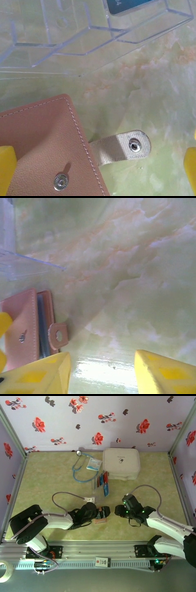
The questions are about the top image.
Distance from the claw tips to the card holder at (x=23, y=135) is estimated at 1.8 inches.
